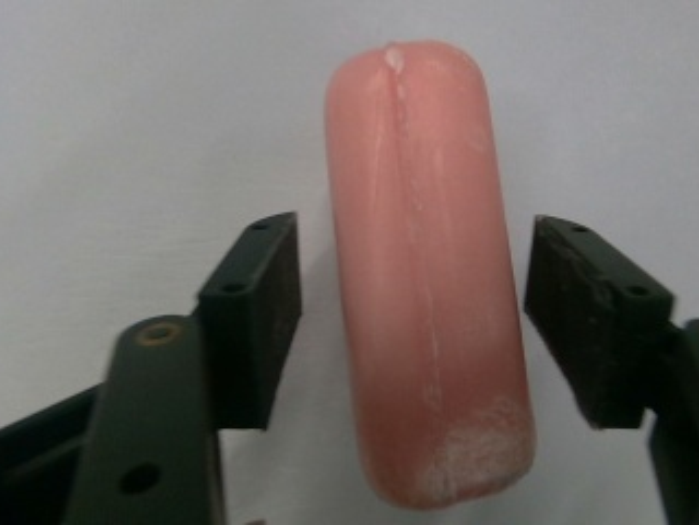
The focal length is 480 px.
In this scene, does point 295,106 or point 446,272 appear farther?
point 295,106

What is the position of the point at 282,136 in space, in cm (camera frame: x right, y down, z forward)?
(-1.8, -3.5, 13.4)

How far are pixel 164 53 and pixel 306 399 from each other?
104 millimetres

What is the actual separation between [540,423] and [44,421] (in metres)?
0.111

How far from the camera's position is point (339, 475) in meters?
0.124

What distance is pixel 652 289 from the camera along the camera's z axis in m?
0.069

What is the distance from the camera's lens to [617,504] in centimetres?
12.1

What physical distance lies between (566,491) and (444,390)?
78mm

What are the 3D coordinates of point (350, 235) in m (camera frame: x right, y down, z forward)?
(0.000, -0.005, 0.081)

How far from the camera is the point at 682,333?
0.068m

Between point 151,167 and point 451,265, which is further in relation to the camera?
point 151,167

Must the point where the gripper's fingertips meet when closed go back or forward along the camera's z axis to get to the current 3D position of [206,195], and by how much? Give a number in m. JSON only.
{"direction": "forward", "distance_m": 0.026}

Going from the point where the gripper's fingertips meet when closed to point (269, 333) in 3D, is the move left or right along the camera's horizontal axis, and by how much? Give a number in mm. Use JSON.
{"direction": "left", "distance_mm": 26}

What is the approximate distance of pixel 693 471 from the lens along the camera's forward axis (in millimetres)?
60

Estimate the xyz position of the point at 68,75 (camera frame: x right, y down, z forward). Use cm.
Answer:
(-7.8, -5.2, 13.7)

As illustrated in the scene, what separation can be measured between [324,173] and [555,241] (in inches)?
2.63

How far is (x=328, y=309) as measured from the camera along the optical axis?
0.129 metres

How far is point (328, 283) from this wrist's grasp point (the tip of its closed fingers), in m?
0.030

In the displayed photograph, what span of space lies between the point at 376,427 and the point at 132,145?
10.5 centimetres

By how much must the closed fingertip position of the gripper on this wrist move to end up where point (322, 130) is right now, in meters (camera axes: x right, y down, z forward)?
(-0.020, -0.032, 0.027)

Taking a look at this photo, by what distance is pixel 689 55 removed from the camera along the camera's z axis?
5.25 inches

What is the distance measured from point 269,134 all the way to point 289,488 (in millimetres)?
95

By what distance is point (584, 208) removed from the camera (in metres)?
0.130

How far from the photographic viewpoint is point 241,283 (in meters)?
0.077

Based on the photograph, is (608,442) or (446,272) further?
(608,442)
